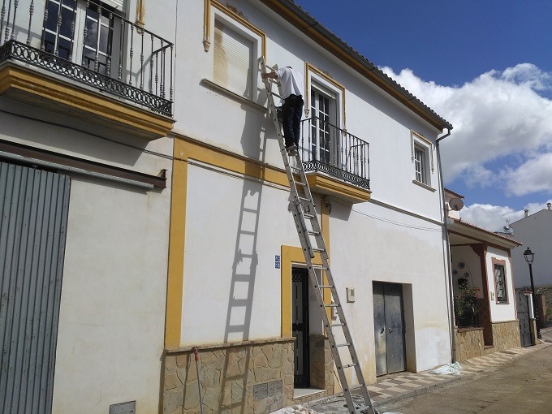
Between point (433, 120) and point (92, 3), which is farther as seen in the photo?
point (433, 120)

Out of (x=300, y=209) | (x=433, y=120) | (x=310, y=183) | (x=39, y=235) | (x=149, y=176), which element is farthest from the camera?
(x=433, y=120)

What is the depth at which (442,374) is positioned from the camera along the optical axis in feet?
36.0

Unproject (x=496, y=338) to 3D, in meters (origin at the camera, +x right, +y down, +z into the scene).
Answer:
(7.31, 4.35, 15.37)

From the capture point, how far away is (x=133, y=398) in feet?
17.2

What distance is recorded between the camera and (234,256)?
677cm

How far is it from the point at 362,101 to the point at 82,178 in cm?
706

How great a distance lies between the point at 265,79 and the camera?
25.1 ft

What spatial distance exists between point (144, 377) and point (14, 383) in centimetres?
144

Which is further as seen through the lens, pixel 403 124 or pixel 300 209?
pixel 403 124

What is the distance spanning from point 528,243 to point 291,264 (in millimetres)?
30904

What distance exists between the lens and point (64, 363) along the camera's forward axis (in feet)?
15.6

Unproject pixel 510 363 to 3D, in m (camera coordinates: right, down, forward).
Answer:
(6.77, 4.52, 13.40)

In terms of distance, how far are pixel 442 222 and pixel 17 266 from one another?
11.3m

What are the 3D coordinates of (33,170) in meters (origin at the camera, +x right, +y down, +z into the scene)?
(-2.44, -0.36, 4.66)

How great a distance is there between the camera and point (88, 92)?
4867 mm

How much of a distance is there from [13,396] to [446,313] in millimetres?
10909

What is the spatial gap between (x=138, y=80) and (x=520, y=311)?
57.5 feet

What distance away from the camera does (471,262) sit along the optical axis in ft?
52.8

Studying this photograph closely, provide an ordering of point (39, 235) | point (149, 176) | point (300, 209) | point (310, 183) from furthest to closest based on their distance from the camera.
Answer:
point (310, 183) → point (300, 209) → point (149, 176) → point (39, 235)

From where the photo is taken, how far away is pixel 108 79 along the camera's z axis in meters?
5.15

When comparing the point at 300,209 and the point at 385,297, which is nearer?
the point at 300,209

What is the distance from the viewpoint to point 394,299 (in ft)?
35.8
